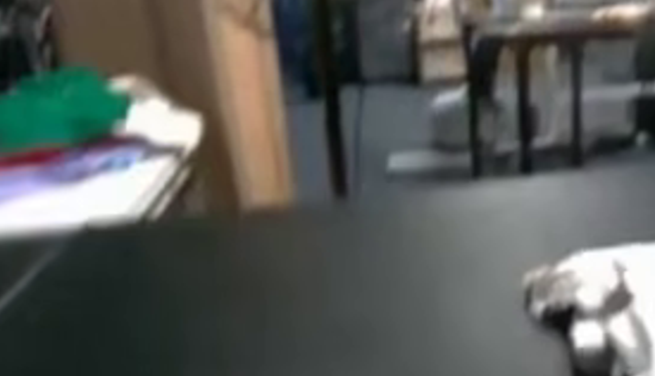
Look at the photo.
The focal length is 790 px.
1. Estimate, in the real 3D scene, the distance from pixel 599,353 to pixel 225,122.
Approx. 83.1 cm
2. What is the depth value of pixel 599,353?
Approx. 40.2 cm
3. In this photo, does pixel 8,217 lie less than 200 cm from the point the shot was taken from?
Yes
